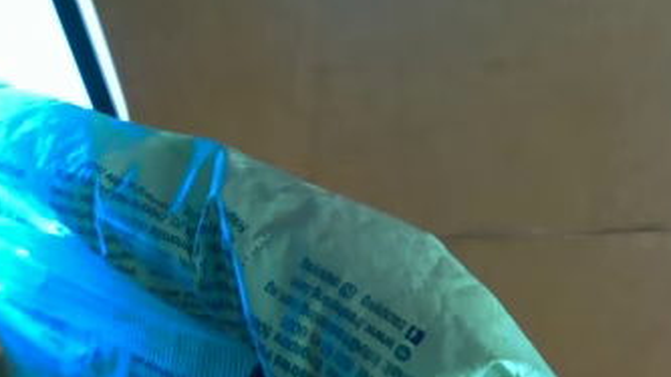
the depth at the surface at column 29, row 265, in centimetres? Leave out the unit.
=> 11.6
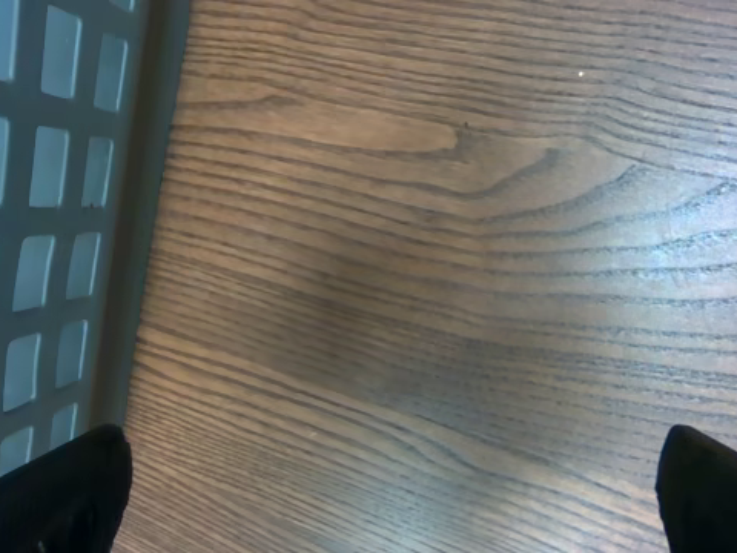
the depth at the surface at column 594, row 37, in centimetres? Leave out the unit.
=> 17.9
